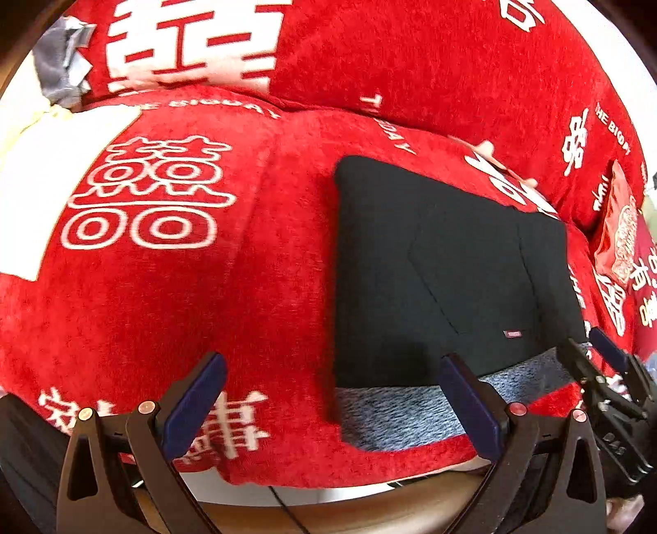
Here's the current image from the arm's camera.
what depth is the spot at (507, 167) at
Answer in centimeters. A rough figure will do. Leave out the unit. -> 43
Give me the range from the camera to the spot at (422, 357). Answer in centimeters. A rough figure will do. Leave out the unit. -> 12
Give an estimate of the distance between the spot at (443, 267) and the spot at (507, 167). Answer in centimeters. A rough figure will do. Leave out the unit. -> 50
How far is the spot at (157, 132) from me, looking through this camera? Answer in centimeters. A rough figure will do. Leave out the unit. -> 22
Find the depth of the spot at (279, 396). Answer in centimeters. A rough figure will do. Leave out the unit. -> 16
